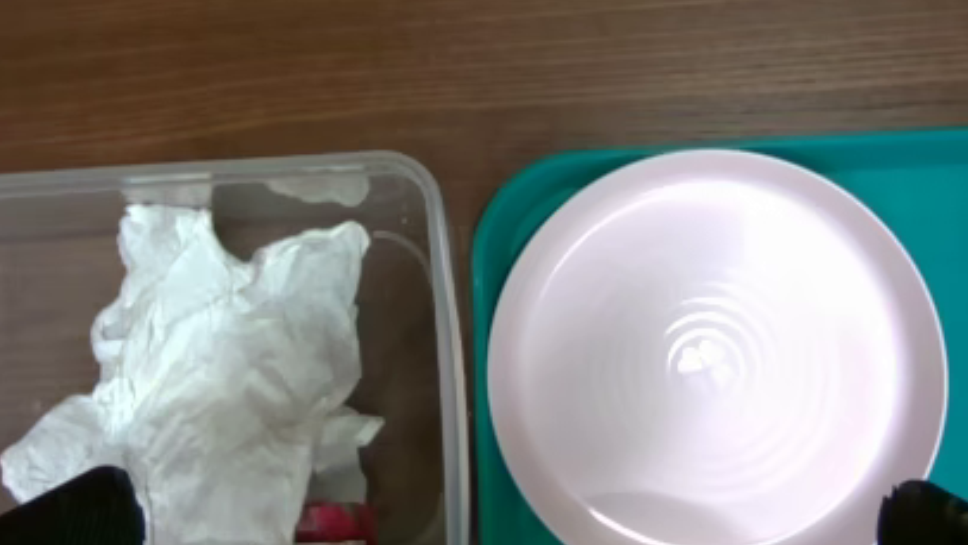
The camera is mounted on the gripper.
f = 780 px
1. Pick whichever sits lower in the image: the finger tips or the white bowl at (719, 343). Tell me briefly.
In the image, the finger tips appear lower than the white bowl at (719, 343).
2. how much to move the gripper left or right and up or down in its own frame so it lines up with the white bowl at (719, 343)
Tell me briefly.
Shift 9.0 centimeters right and 11.8 centimeters down.
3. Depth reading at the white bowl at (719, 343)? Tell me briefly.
About 33.8 centimeters from the camera.
